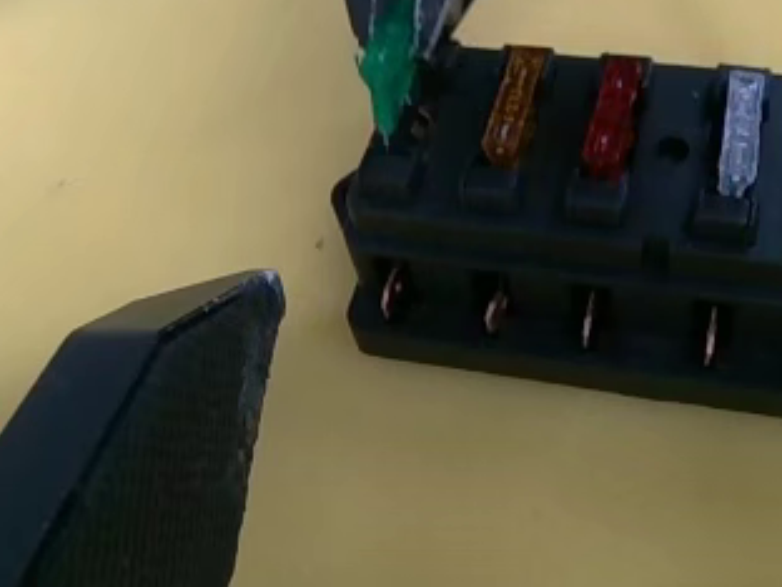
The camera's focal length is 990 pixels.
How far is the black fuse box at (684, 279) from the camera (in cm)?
14.7
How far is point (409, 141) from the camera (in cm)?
14.5
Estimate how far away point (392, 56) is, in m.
0.137
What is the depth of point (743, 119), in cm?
14.0
